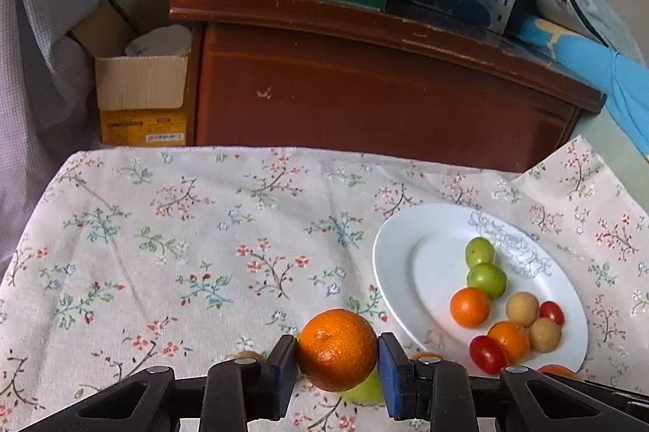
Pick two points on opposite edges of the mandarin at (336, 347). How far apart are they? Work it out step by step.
Physical span: about 3.3 cm
Edges: (336, 309), (338, 392)
Apparent span = sqrt((338 - 336)^2 + (392 - 309)^2) = 83 px
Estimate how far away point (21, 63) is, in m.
0.30
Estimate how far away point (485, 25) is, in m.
0.51
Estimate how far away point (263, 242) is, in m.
0.31
